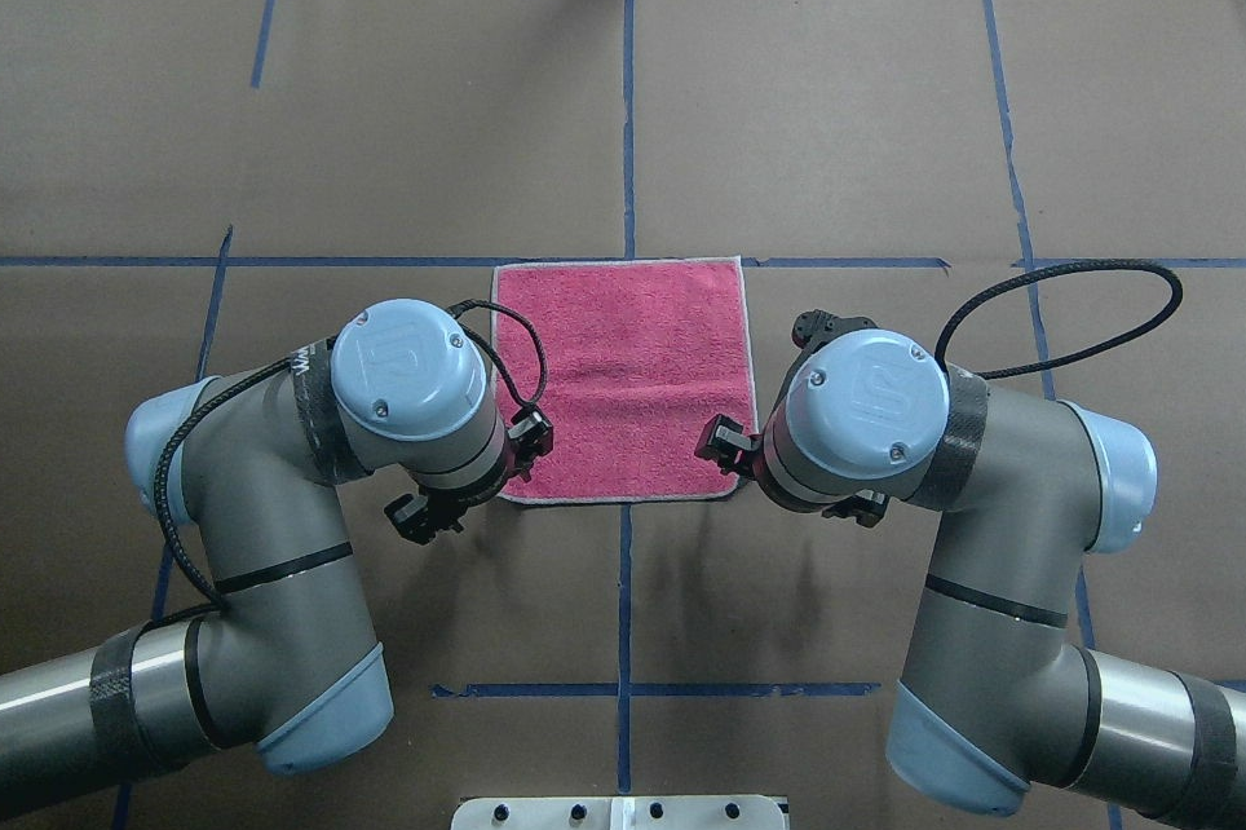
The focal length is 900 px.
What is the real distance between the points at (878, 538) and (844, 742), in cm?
17.3
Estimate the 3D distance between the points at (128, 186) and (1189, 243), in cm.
108.0
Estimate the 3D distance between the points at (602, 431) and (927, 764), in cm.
43.5
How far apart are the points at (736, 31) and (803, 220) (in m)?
0.241
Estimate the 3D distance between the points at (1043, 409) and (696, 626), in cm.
39.1
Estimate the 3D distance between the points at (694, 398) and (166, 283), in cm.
53.1
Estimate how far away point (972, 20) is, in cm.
100.7
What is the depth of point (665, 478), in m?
0.818
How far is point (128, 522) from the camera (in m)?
0.801
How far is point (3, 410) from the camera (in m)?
0.833
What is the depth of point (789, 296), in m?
0.889
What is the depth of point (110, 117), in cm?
94.9
